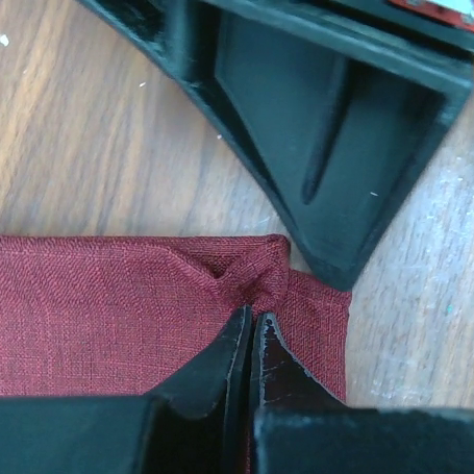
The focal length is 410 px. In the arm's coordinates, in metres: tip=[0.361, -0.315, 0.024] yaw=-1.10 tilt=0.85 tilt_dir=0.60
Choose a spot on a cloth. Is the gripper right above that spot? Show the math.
Cloth: at (45, 317)
Where the gripper would land: (258, 317)
Gap right in the image: about -0.086 m
Gap up in the image: about -0.002 m
Image right, in the arm's axes = (cos(yaw), sin(yaw)) = (cos(-1.10), sin(-1.10)) = (0.454, -0.891)
Image up, in the arm's axes = (-sin(yaw), cos(yaw)) = (0.891, 0.454)
Move = gap right * image right + gap up * image up = -0.086 * (0.454, -0.891) + (-0.002) * (0.891, 0.454) = (-0.041, 0.076) m
New position = tip + move = (0.361, -0.315) + (-0.041, 0.076) = (0.320, -0.239) m
Length of the move = sqrt((-0.041)^2 + 0.076^2) = 0.086 m
Lined up (within 0.02 m)? 0.086 >= 0.02, so no
